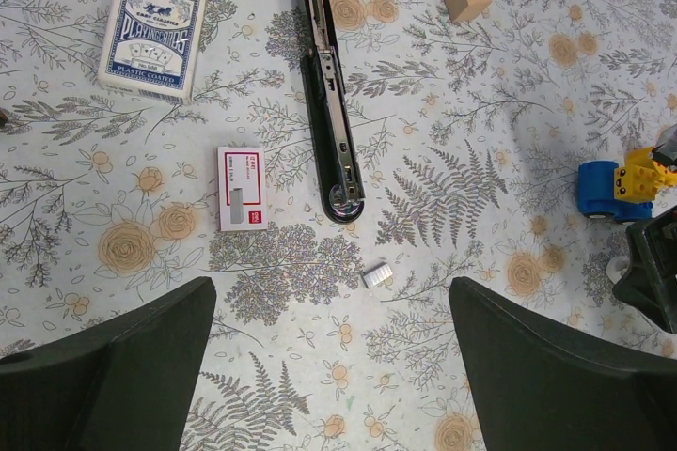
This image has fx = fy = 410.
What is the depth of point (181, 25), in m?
0.32
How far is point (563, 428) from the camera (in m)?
0.08
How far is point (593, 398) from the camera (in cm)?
6.7
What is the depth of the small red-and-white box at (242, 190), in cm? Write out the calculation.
Real size ≈ 6.7 cm
Endpoints: (241, 148), (244, 230)
Size in pixels = √((244 - 241)² + (230 - 148)²) = 82 px
Depth = focal length · real size / size in pixels = 410 · 6.7 / 82 = 33.5 cm
